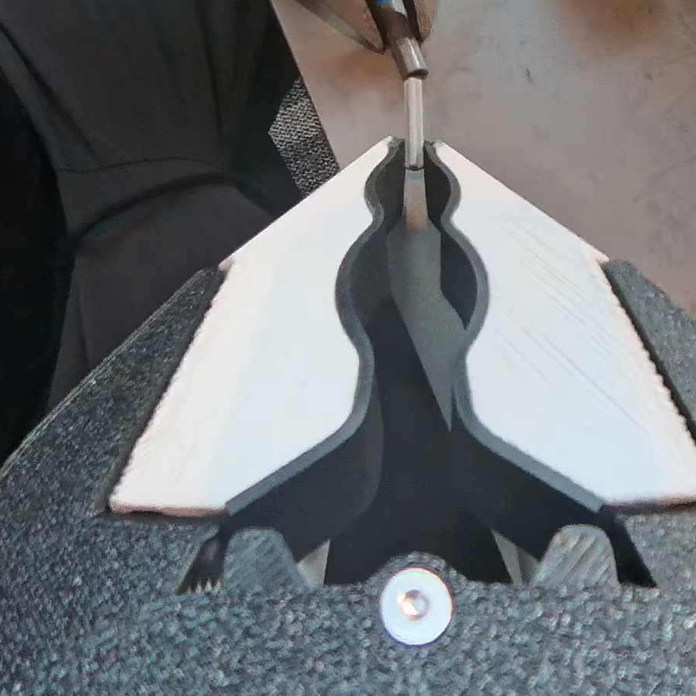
Q1. Looking at this photo, what's the depth of the surface at (527, 302)?
A. 6 centimeters B. 9 centimeters
A1. B. 9 centimeters

Q2. Looking at this photo, what's the depth of the surface at (584, 486)?
A. 7 centimeters B. 2 centimeters C. 4 centimeters
A2. A. 7 centimeters

Q3. Looking at this photo, what's the depth of the surface at (15, 337)?
A. 14 centimeters B. 26 centimeters
A3. B. 26 centimeters

